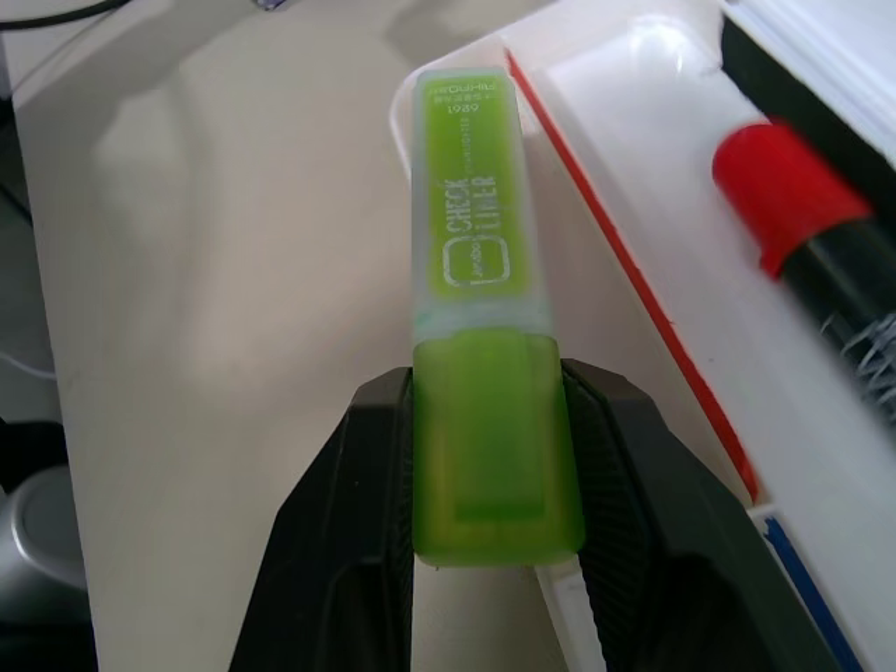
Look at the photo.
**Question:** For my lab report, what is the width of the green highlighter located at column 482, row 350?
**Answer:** 0.9 in

